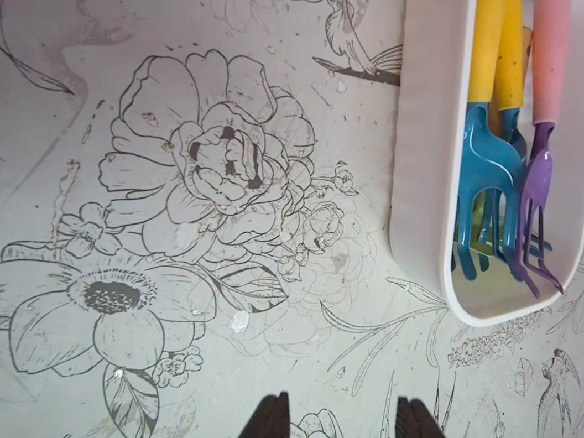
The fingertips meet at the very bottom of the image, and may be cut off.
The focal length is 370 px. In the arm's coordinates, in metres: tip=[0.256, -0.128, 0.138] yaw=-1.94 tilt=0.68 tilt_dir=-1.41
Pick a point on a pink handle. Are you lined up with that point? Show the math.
Pink handle: at (552, 5)
Spot straight below the gripper: (208, 277)
Error right in the image ~ 0.244 m
Error up in the image ~ 0.161 m
Image right, in the arm's axes = (cos(yaw), sin(yaw)) = (cos(-1.94), sin(-1.94)) = (-0.361, -0.933)
Image up, in the arm's axes = (-sin(yaw), cos(yaw)) = (0.933, -0.361)
Move = error right * image right + error up * image up = 0.244 * (-0.361, -0.933) + 0.161 * (0.933, -0.361) = (0.062, -0.286) m
New position = tip + move = (0.256, -0.128) + (0.062, -0.286) = (0.318, -0.414) m
Length of the move = sqrt(0.062**2 + (-0.286)**2) = 0.293 m
Lined up (within 0.02 m)? 0.293 >= 0.02, so no
